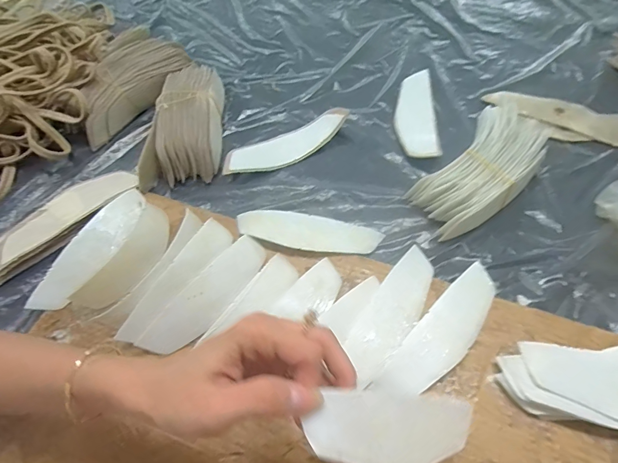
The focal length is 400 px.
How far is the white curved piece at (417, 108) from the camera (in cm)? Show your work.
Endpoints: (410, 75), (423, 158)
True span ~ 11.0 cm
Span in pixels = sqrt((423 - 410)**2 + (158 - 75)**2) = 84 px
Depth = focal length * true span / span in pixels = 400 * 11.0 / 84 = 52.4 cm
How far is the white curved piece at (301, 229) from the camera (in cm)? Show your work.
Endpoints: (236, 219), (380, 243)
True span ~ 16.1 cm
Span in pixels = sqrt((380 - 236)**2 + (243 - 219)**2) = 146 px
Depth = focal length * true span / span in pixels = 400 * 16.1 / 146 = 44.1 cm
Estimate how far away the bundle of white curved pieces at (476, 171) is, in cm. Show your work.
Endpoints: (544, 127), (439, 241)
True span ~ 17.1 cm
Span in pixels = sqrt((544 - 439)**2 + (241 - 127)**2) = 155 px
Depth = focal length * true span / span in pixels = 400 * 17.1 / 155 = 44.1 cm
